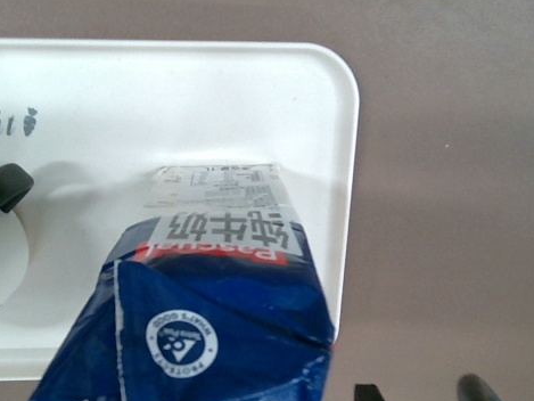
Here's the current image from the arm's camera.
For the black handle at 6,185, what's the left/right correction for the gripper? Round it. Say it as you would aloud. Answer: Left: eleven centimetres.
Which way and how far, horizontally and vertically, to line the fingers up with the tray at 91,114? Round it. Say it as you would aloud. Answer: Left: eight centimetres / up: twelve centimetres.
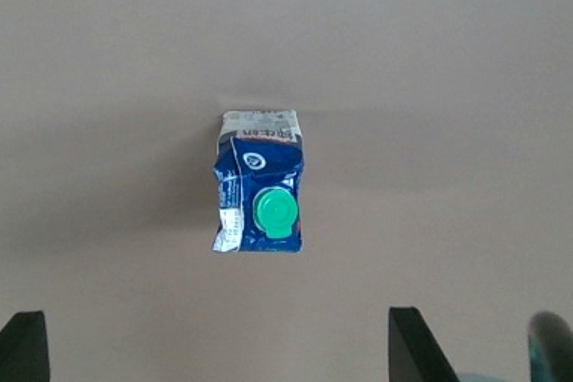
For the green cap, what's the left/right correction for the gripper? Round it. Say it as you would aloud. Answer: Right: three centimetres.
